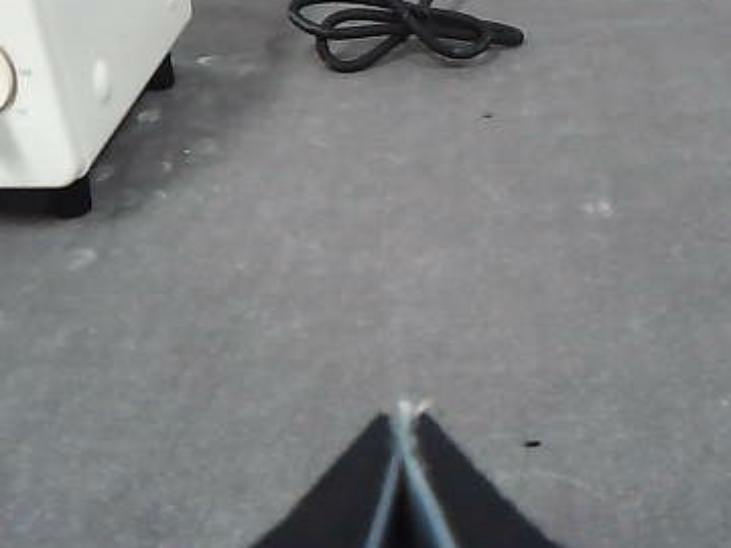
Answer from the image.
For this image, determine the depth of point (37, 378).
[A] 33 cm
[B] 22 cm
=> A
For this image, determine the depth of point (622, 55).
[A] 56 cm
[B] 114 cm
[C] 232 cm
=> A
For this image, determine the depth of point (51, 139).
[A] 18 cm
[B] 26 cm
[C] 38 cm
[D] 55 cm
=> C
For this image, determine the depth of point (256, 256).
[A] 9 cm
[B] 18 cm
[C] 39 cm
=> C
